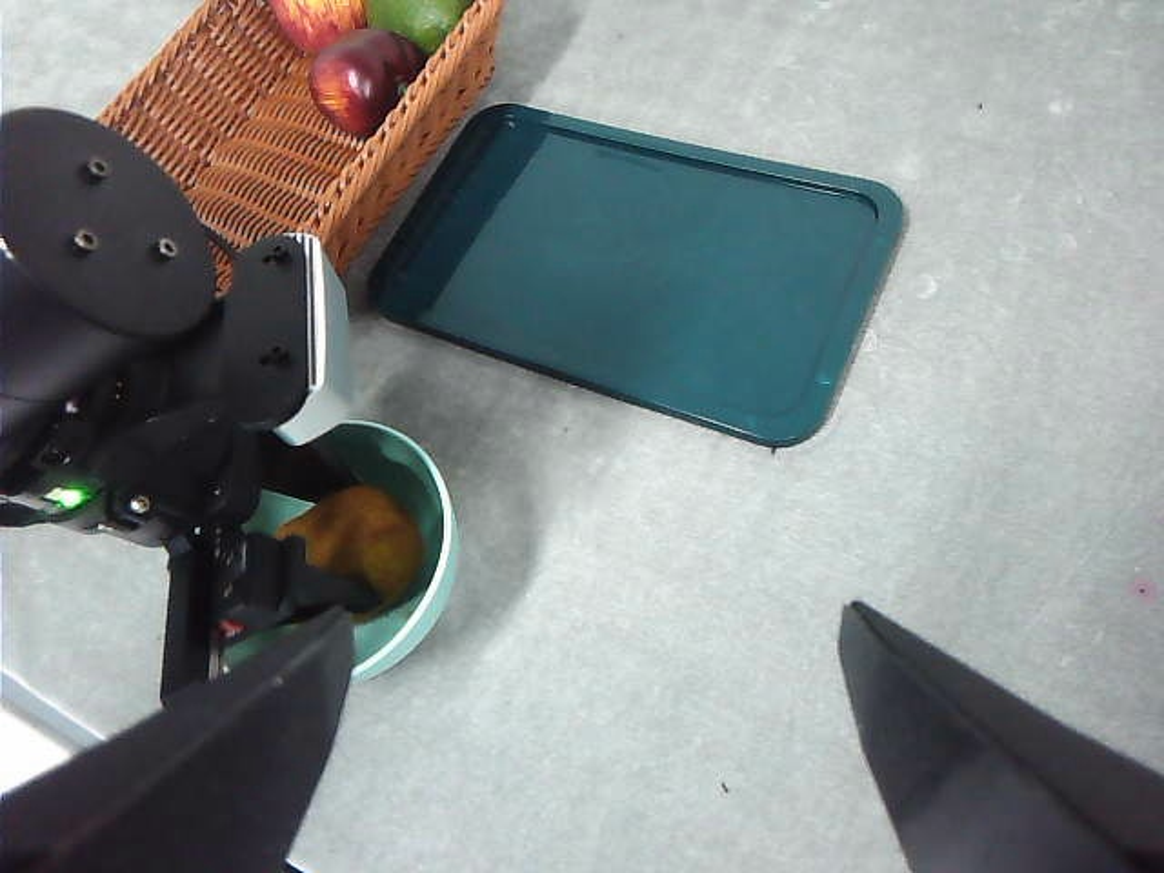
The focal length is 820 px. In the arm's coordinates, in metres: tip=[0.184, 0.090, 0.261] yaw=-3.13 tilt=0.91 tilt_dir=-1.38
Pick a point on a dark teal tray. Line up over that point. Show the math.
Dark teal tray: pixel (655, 264)
Spot straight below the gripper: (727, 803)
Offset right in the picture ≈ -0.018 m
Offset up in the picture ≈ 0.265 m
Picture right, in the arm's axes = (cos(yaw), sin(yaw)) = (cos(-3.13), sin(-3.13)) = (-1.000, -0.012)
Picture up, in the arm's axes = (-sin(yaw), cos(yaw)) = (0.012, -1.000)
Move = offset right × picture right + offset up × picture up = -0.018 × (-1.000, -0.012) + 0.265 × (0.012, -1.000) = (0.021, -0.265) m
Goal = tip + move = (0.184, 0.090) + (0.021, -0.265) = (0.205, -0.175) m
Distance to move = √(0.021² + (-0.265)²) = 0.266 m
Lined up to begin with (within 0.02 m)? 0.266 ≥ 0.02, so no
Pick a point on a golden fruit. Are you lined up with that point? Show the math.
Golden fruit: pixel (357, 535)
Spot straight below the gripper: (727, 803)
Offset right in the picture ≈ -0.145 m
Offset up in the picture ≈ 0.100 m
Picture right, in the arm's axes = (cos(yaw), sin(yaw)) = (cos(-3.13), sin(-3.13)) = (-1.000, -0.012)
Picture up, in the arm's axes = (-sin(yaw), cos(yaw)) = (0.012, -1.000)
Move = offset right × picture right + offset up × picture up = -0.145 × (-1.000, -0.012) + 0.100 × (0.012, -1.000) = (0.146, -0.098) m
Goal = tip + move = (0.184, 0.090) + (0.146, -0.098) = (0.330, -0.008) m
Distance to move = √(0.146² + (-0.098)²) = 0.176 m
Lined up (within 0.02 m)? 0.176 ≥ 0.02, so no
